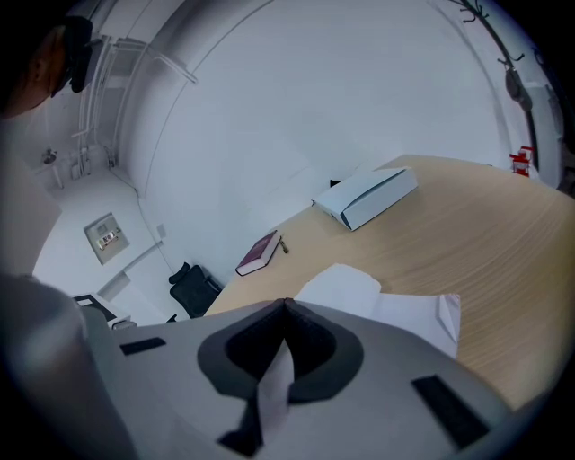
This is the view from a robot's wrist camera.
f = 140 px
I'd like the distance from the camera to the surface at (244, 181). The camera is 85.9 centimeters from the surface at (244, 181).
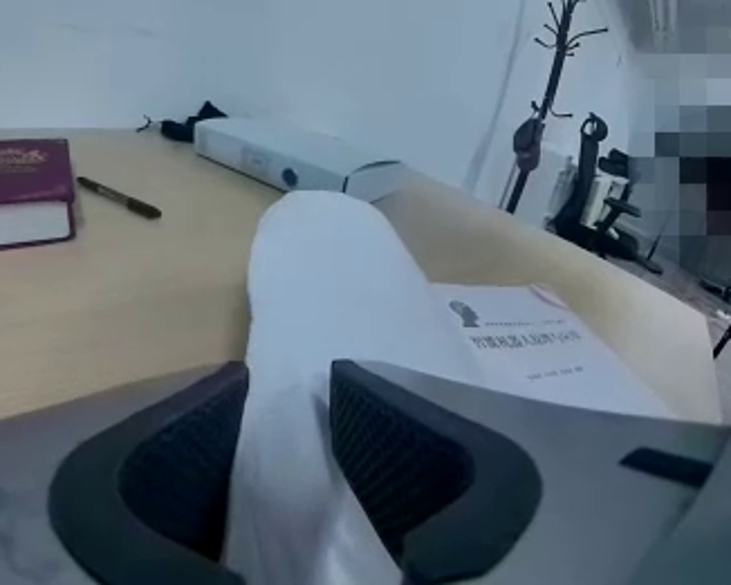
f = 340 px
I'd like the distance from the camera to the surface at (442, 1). The camera is 92.0 centimeters from the surface at (442, 1).
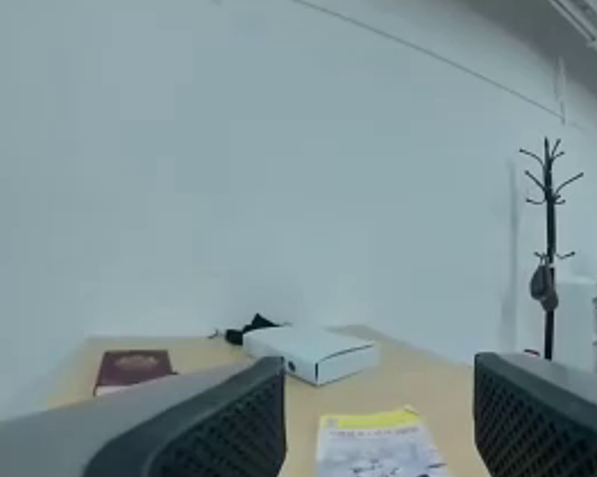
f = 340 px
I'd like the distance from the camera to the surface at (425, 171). The camera is 150.7 centimeters from the surface at (425, 171).
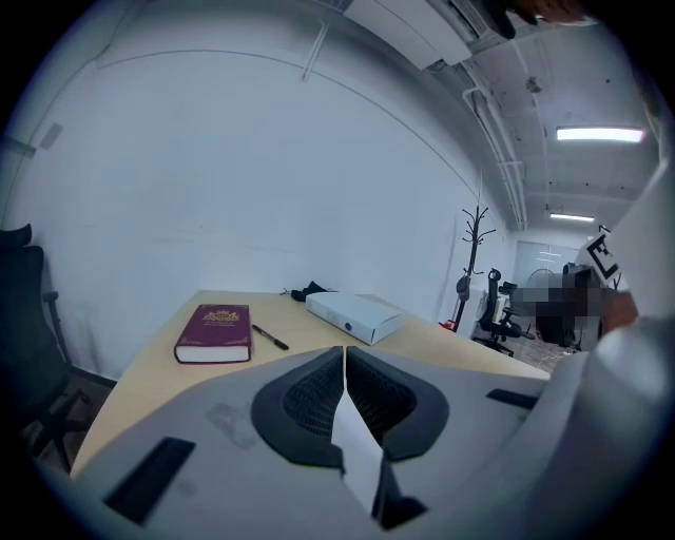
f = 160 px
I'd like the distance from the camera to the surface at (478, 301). The camera is 158.9 centimeters from the surface at (478, 301).
